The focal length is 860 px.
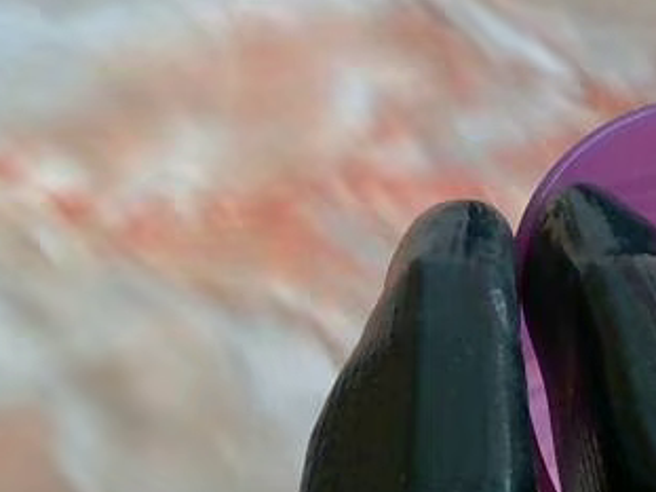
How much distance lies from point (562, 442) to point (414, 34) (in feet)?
1.130

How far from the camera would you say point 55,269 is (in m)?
0.232

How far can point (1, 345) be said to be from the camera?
21.1 cm

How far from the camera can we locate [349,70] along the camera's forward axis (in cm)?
35.6

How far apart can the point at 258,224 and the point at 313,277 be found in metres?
0.025

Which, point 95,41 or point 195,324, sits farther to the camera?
point 95,41

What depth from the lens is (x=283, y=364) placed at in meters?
0.230

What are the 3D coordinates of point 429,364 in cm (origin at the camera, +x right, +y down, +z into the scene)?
(0.8, 0.9, 6.6)

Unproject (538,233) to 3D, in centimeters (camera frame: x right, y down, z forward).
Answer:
(2.4, -0.1, 9.6)

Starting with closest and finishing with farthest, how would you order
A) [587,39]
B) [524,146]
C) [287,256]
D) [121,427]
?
[121,427], [287,256], [524,146], [587,39]

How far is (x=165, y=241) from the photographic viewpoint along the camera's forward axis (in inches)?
9.85

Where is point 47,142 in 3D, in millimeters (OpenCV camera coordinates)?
(-82, -31, 266)

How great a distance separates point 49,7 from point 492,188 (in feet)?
0.570

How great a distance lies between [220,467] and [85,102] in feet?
0.448

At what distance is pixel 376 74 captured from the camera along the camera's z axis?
360 millimetres

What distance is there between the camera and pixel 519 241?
4.06 inches

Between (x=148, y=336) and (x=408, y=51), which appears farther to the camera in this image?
(x=408, y=51)

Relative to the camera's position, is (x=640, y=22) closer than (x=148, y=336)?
No

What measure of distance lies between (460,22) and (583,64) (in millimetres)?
71

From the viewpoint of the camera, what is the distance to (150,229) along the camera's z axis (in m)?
0.252

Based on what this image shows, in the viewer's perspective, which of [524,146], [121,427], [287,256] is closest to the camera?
[121,427]

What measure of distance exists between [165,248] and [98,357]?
0.043m

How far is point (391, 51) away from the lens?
15.01 inches
